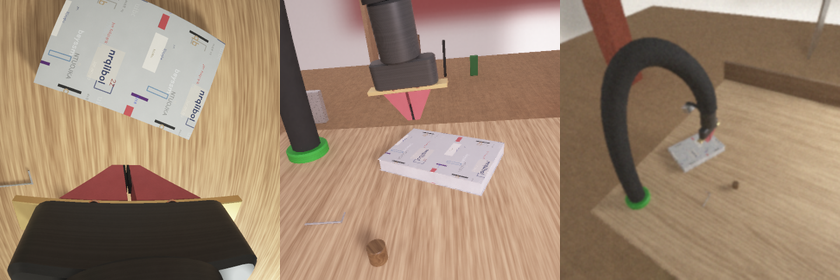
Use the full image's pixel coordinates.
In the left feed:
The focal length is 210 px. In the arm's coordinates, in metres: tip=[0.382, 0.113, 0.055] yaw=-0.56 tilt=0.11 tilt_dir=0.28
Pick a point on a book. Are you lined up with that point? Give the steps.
Book: pixel (132, 61)
Going straight down, the gripper lands at: (111, 127)
Gap right in the picture: about 0.021 m
Gap up in the picture: about 0.083 m
Picture right, in the arm's axes = (cos(yaw), sin(yaw)) = (cos(-0.56), sin(-0.56)) = (0.847, -0.531)
Picture up, in the arm's axes = (-sin(yaw), cos(yaw)) = (0.531, 0.847)
Move = gap right * picture right + gap up * picture up = 0.021 * (0.847, -0.531) + 0.083 * (0.531, 0.847) = (0.062, 0.059) m
Goal = tip + move = (0.382, 0.113) + (0.062, 0.059) = (0.444, 0.172) m
Distance to move = sqrt(0.062^2 + 0.059^2) = 0.086 m
Lined up (within 0.02 m)? 0.086 >= 0.02, so no
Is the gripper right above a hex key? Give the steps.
Hex key: pixel (21, 183)
Going straight down, the gripper lands at: (111, 127)
Gap right in the picture: about -0.132 m
Gap up in the picture: about -0.083 m
Picture right, in the arm's axes = (cos(yaw), sin(yaw)) = (cos(-0.56), sin(-0.56)) = (0.847, -0.531)
Picture up, in the arm's axes = (-sin(yaw), cos(yaw)) = (0.531, 0.847)
Move = gap right * picture right + gap up * picture up = -0.132 * (0.847, -0.531) + (-0.083) * (0.531, 0.847) = (-0.156, 0.000) m
Goal = tip + move = (0.382, 0.113) + (-0.156, 0.000) = (0.226, 0.113) m
Distance to move = sqrt((-0.156)^2 + 0.000^2) = 0.156 m
Lined up (within 0.02 m)? 0.156 >= 0.02, so no
